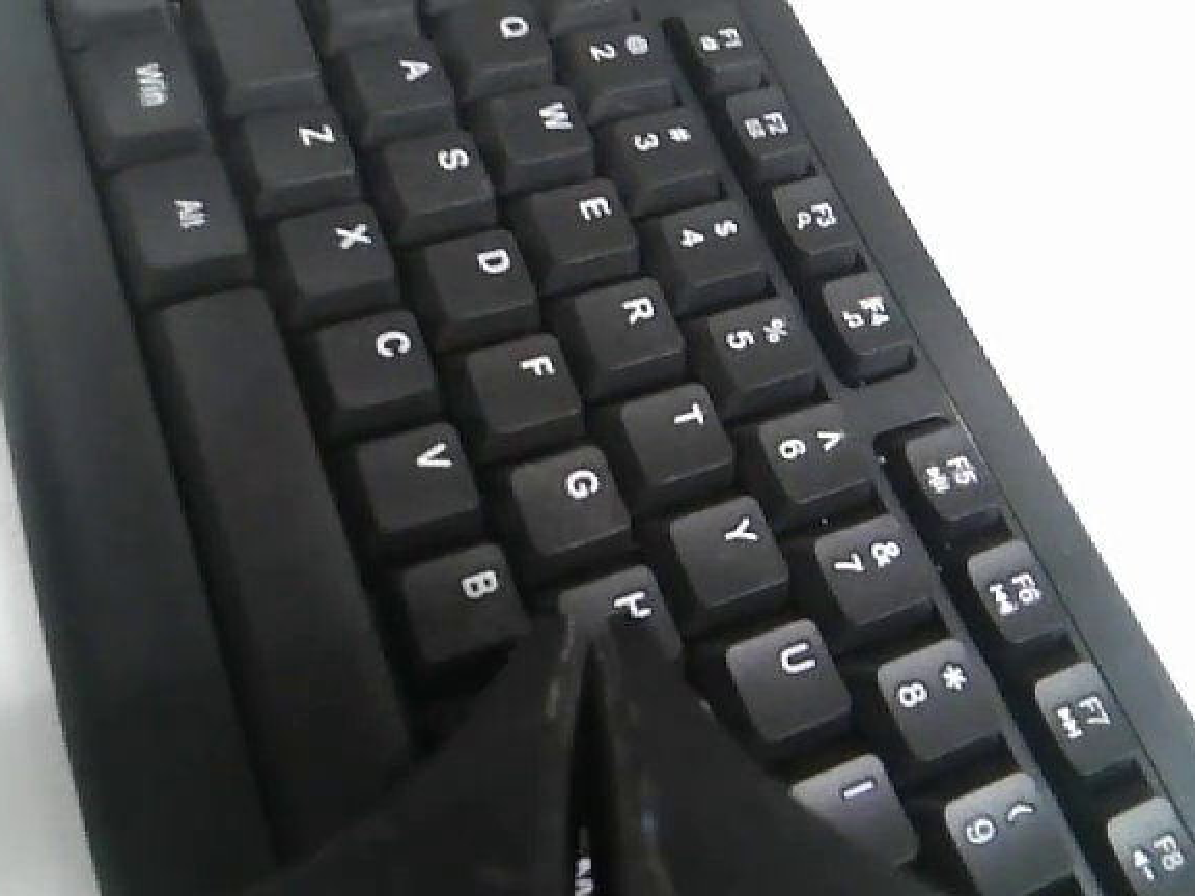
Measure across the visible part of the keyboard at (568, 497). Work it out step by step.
Physical size ≈ 15.1 cm
Edge pixels: (21, 497), (1063, 497)
Size in pixels = 1063 − 21 = 1042 px
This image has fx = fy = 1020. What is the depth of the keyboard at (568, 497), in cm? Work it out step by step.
Depth = focal length × physical size ÷ size in pixels = 1020 × 15.1 ÷ 1042 = 14.8 cm
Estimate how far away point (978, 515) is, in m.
0.15
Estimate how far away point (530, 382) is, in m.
0.15
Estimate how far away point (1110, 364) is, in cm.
19.7
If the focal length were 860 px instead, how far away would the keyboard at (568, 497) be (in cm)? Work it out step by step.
Depth = focal length × physical size ÷ size in pixels = 860 × 15.1 ÷ 1042 = 12.5 cm
